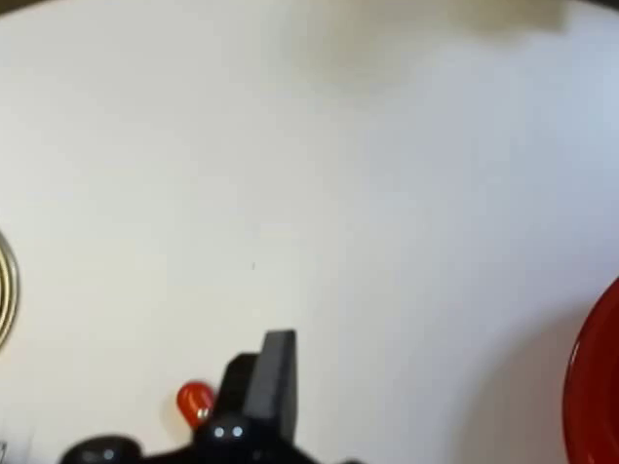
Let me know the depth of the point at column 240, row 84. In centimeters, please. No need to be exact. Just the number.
38

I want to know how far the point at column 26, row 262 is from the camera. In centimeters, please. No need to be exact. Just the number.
37

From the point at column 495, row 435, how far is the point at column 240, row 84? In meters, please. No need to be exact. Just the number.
0.22

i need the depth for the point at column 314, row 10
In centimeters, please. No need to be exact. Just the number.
38

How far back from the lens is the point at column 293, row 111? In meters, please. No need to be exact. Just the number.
0.37

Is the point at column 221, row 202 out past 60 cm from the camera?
No

